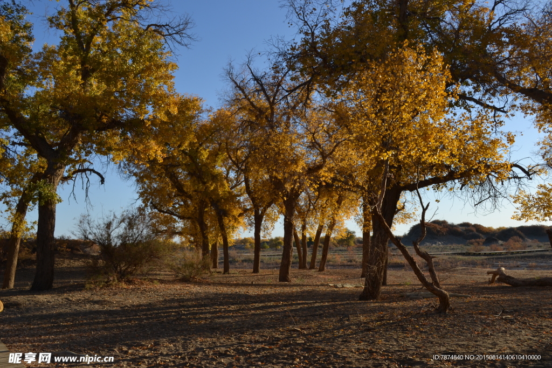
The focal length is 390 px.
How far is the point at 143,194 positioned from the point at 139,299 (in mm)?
12587

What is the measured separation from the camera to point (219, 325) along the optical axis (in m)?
7.83

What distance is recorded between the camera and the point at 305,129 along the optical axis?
46.7ft

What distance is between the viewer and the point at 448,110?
986cm

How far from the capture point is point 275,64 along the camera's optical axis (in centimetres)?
1150

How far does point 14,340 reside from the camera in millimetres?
6605

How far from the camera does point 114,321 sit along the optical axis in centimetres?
814

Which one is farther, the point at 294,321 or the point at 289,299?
the point at 289,299

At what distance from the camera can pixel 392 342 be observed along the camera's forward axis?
6035mm

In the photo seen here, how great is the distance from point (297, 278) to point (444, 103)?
13.0 m

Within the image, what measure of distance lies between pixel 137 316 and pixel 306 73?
7509 millimetres

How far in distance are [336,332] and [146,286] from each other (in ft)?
27.1

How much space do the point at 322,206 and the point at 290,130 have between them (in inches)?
226

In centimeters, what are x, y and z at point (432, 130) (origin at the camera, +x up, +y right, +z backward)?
(110, 319, -803)

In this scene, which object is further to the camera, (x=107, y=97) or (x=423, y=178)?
(x=107, y=97)

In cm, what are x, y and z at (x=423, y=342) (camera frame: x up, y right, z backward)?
(-242, 226, -599)

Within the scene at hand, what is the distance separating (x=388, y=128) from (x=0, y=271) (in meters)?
23.0

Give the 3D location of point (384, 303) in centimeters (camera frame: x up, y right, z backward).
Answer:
(-312, 282, -1023)

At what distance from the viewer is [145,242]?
13.2 meters

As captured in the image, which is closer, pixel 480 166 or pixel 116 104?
pixel 480 166

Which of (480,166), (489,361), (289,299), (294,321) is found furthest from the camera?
(289,299)

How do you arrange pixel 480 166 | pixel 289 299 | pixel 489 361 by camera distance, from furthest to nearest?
pixel 289 299 > pixel 480 166 > pixel 489 361

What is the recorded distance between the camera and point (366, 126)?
27.9 feet
